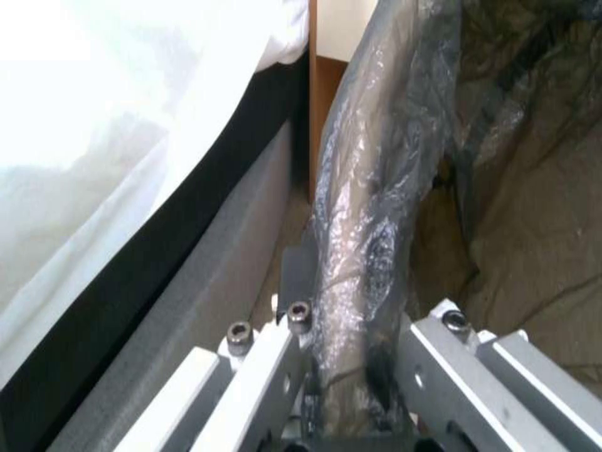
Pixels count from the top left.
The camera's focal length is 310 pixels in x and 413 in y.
Which object has the greater depth, the spot at (301, 19) or the spot at (148, 186)? -> spot at (301, 19)
Compute the depth of the spot at (269, 250) in camera coordinates. Answer in centimeters. Digits only. -> 62.4
Quick sanity check: the spot at (195, 147) more than 9.9 centimeters out from the camera? True or false? -> True
Could you check if the spot at (131, 351) is closer to the camera than 79 centimeters? True or false? -> True
Any idea how far the spot at (43, 199) is from the spot at (269, 250) in centimeters? Digits only. -> 46.6
Estimate the distance from the camera to the spot at (92, 265). Answer in centimeters. Digits only. -> 21.7
From this vantage point, how far off is the spot at (43, 199) in centimeters? Digits only. -> 16.7
